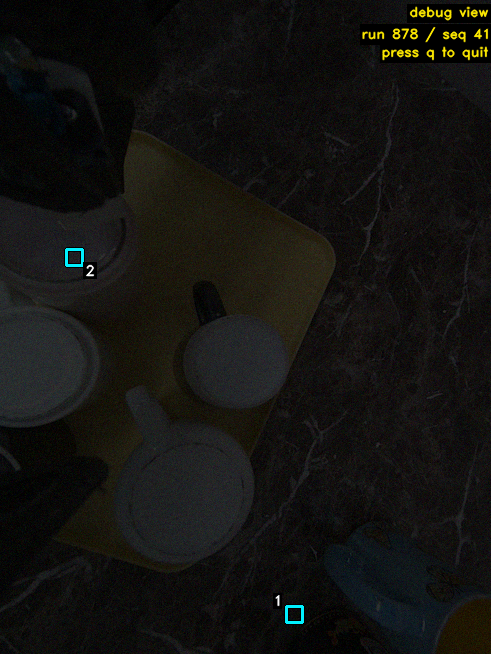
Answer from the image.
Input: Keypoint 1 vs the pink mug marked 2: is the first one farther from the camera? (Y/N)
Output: Y
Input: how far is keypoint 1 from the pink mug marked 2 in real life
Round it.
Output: 39cm
